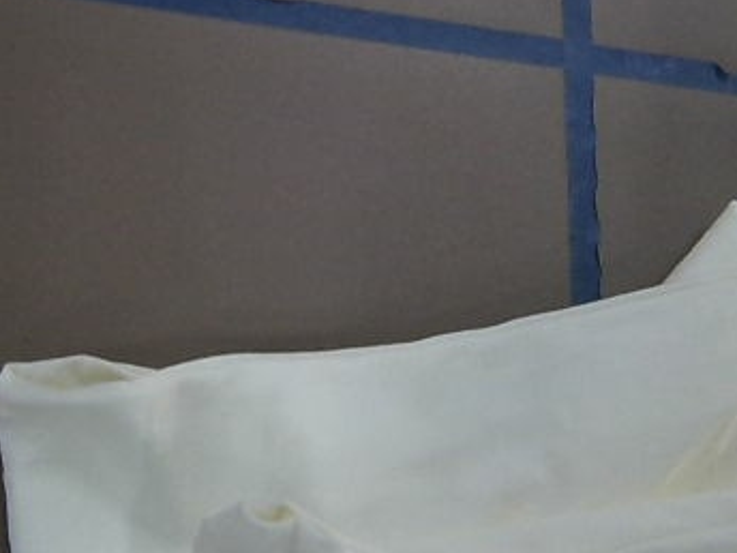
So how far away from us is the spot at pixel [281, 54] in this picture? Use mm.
About 294 mm

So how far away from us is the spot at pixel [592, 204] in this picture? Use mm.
About 314 mm

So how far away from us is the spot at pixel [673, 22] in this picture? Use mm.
About 339 mm

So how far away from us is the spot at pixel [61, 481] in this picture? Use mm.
About 249 mm

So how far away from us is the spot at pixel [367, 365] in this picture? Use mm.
About 272 mm

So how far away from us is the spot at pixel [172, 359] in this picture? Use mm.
About 267 mm

